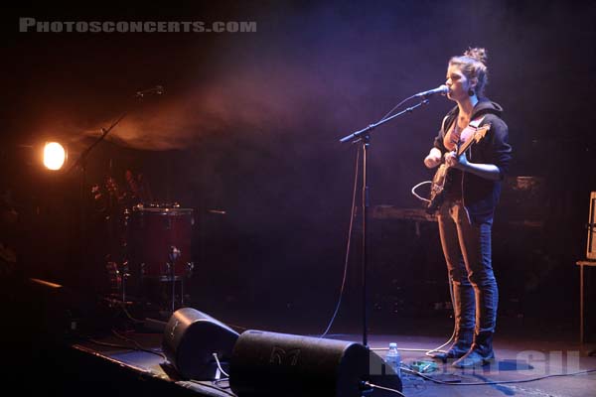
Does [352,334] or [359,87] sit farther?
[359,87]

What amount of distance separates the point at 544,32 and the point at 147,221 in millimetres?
4624

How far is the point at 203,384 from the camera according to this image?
3.66 metres

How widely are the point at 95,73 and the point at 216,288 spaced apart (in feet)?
10.1

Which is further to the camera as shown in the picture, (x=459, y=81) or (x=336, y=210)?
(x=336, y=210)

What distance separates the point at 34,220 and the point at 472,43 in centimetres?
554

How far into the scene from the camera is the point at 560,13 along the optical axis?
6.35 meters

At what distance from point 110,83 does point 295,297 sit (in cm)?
348

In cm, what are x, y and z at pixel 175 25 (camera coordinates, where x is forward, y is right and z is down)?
(738, -146, -207)

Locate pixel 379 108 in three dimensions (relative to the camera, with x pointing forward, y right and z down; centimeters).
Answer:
(759, 100, -110)

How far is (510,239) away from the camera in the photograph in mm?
7000

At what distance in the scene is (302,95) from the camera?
24.8ft

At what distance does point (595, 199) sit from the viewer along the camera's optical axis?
4.98 metres

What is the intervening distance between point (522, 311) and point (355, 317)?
183cm

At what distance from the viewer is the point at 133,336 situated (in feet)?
17.4

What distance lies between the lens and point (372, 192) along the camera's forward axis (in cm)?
819

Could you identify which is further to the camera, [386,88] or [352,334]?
[386,88]

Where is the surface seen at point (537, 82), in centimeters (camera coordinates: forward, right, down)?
(721, 279, -135)

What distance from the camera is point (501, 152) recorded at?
3953 millimetres

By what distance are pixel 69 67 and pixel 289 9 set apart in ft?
9.30

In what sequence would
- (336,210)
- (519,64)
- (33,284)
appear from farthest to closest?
(336,210) > (519,64) > (33,284)

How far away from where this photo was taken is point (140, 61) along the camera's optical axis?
7.53 metres

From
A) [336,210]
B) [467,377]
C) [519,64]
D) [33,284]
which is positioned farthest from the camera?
[336,210]
